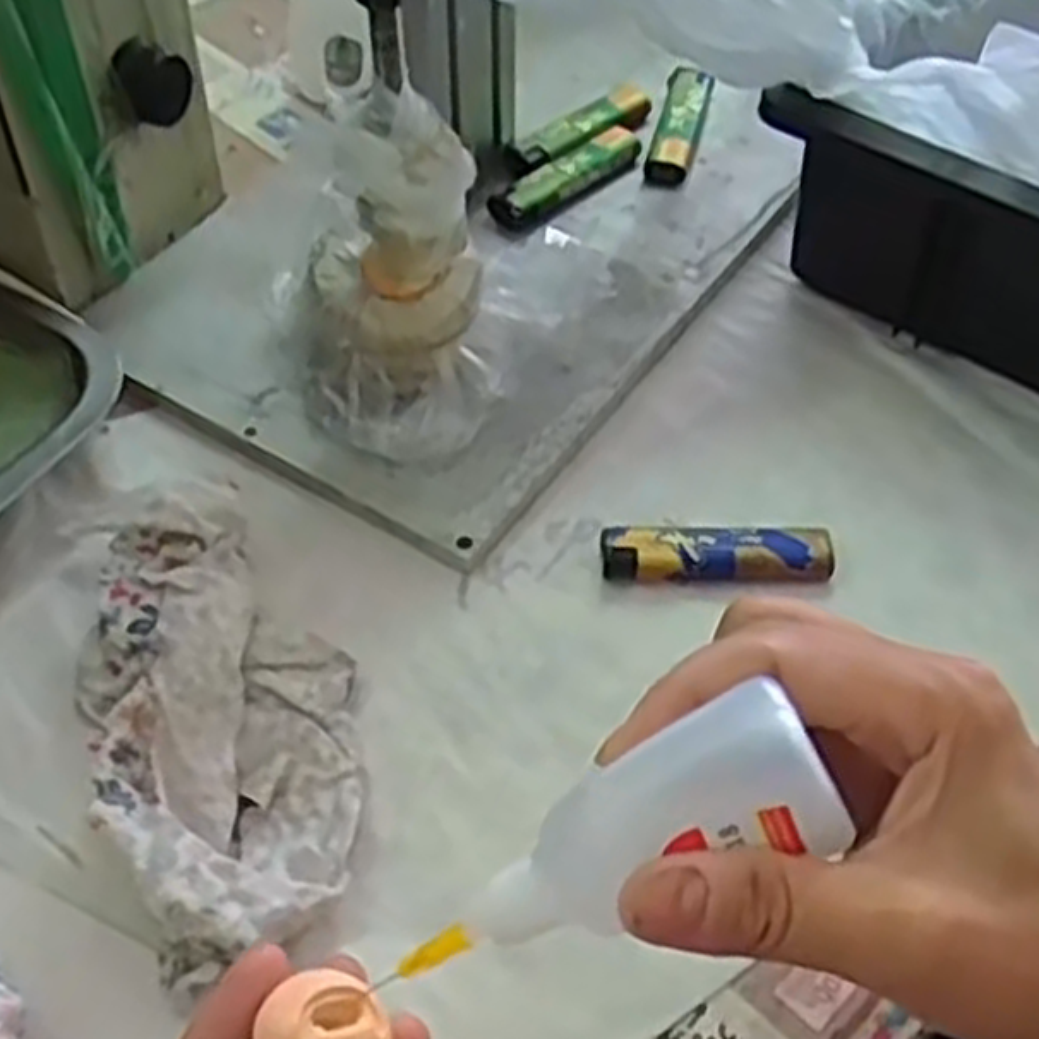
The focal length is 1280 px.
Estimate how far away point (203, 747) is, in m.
0.378
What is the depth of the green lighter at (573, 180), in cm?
56.9
